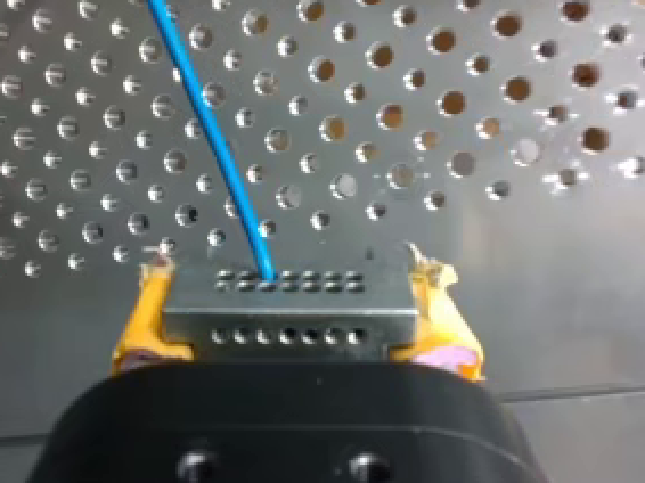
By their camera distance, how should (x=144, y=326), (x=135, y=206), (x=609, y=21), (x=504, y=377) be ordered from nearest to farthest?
(x=144, y=326) → (x=609, y=21) → (x=504, y=377) → (x=135, y=206)

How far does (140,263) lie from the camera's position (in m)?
0.257

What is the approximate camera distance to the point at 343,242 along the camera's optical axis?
0.239m

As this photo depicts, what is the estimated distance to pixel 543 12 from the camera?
0.216 meters

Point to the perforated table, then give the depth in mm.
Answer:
(545,310), 228 mm

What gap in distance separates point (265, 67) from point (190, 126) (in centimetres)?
3.5

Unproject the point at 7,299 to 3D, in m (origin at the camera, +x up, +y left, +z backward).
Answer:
(-0.024, 0.128, -0.271)

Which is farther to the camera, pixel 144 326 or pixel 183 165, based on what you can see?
pixel 183 165

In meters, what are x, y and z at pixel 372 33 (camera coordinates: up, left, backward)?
(0.069, -0.016, -0.227)

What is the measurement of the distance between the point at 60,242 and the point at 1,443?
0.093 metres

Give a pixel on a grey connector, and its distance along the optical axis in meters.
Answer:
(286,310), 0.115 meters

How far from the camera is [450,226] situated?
231mm

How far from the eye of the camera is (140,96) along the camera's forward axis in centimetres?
24.7

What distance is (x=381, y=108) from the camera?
230 millimetres

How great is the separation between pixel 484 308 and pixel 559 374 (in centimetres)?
3.2

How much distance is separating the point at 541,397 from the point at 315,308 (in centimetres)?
14.3

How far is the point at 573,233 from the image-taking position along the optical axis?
22.3 centimetres

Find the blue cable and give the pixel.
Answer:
[206,117]

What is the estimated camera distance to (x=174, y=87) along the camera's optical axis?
244 millimetres

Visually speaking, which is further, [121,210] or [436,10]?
[121,210]
